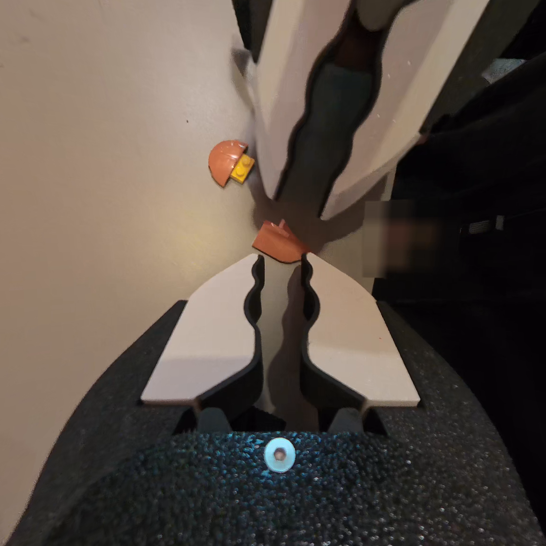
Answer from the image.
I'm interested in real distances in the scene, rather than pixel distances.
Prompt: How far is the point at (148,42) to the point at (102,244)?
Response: 123 mm or so.

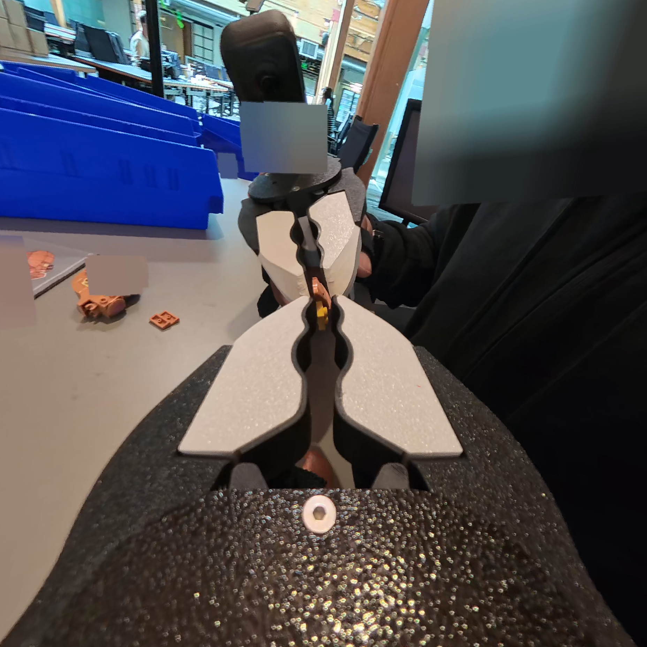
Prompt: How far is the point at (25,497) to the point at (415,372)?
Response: 187 mm or so.

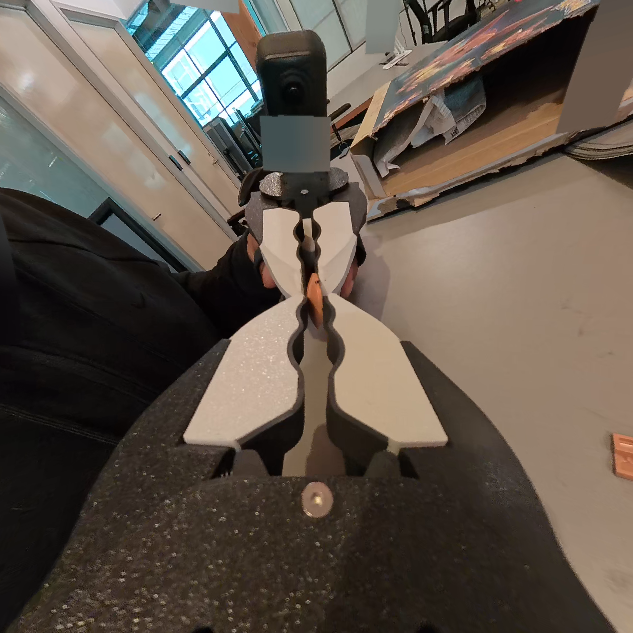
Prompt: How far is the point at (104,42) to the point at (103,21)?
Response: 272 mm or so.

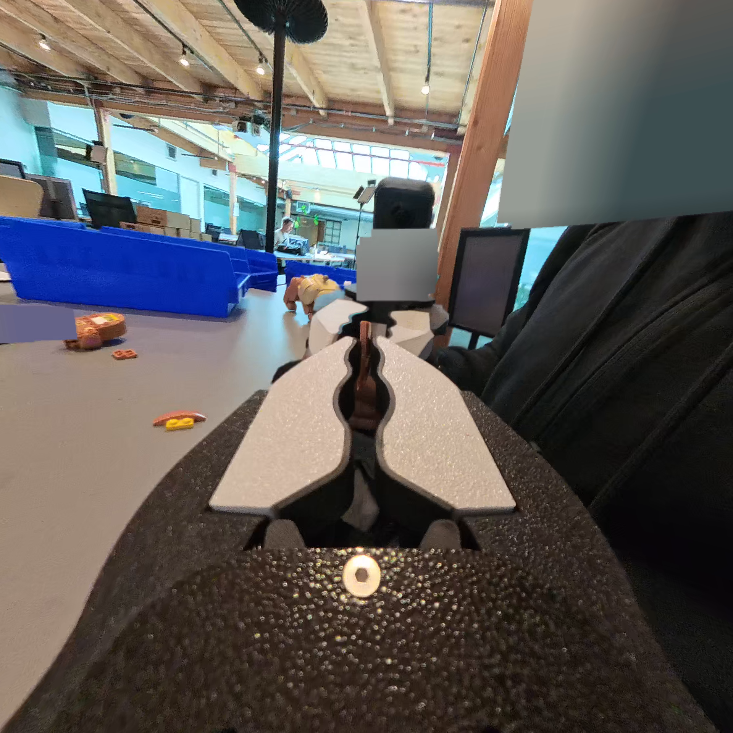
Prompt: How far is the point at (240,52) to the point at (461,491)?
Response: 6850 mm or so.

